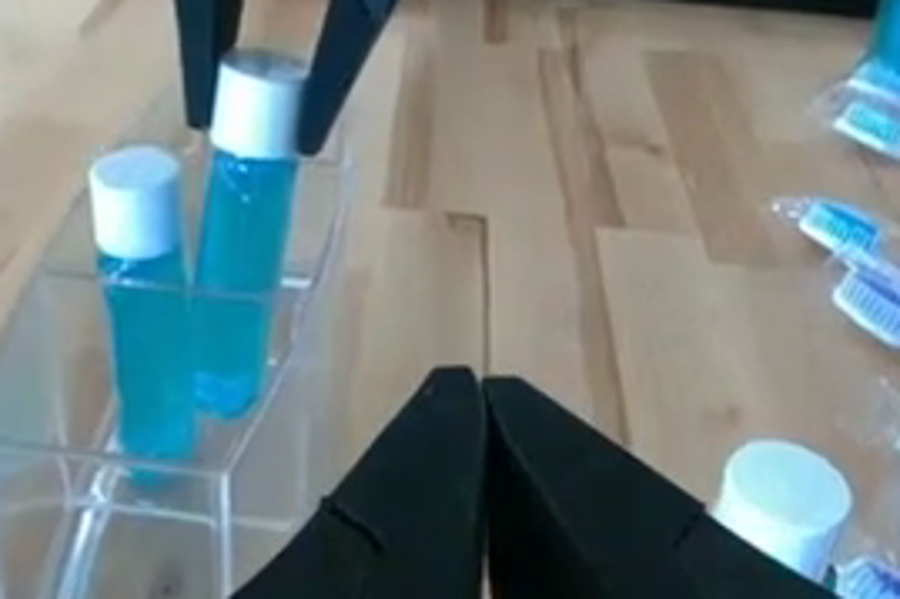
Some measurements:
Q: Measure how far the white-capped blue bottle at pixel (262,78) and the cap at pixel (784,503) are from each other. Measure in centimetres. Answer in a sentence.
A: A straight line from the white-capped blue bottle at pixel (262,78) to the cap at pixel (784,503) would be 14.1 cm long.
Q: the white-capped blue bottle at pixel (262,78) how wide
Measure in centimetres. Answer in a sentence.
A: The estimated width of the white-capped blue bottle at pixel (262,78) is 2.0 cm.
Q: Which is closer to where the photo was taken from, the white-capped blue bottle at pixel (262,78) or the cap at pixel (784,503)? Answer in a sentence.
A: In this photo, of the white-capped blue bottle at pixel (262,78) and the cap at pixel (784,503), the one closer to the camera is the cap.
